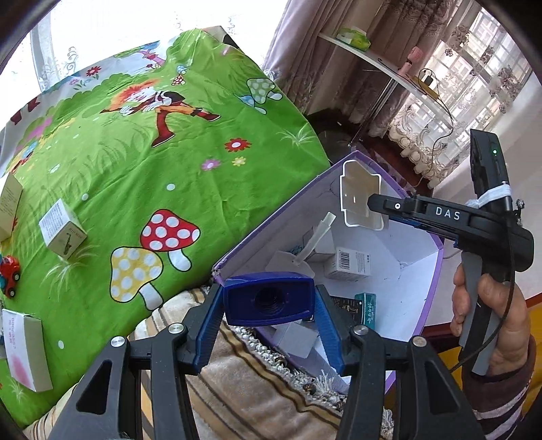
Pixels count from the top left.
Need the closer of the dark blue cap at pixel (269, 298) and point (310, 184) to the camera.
The dark blue cap at pixel (269, 298).

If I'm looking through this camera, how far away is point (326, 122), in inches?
54.9 in.

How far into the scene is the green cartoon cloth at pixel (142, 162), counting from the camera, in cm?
22.3 cm.

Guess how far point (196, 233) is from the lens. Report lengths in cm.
20.3 cm.

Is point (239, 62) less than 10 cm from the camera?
No.

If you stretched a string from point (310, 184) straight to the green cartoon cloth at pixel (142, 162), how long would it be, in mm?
217 mm.

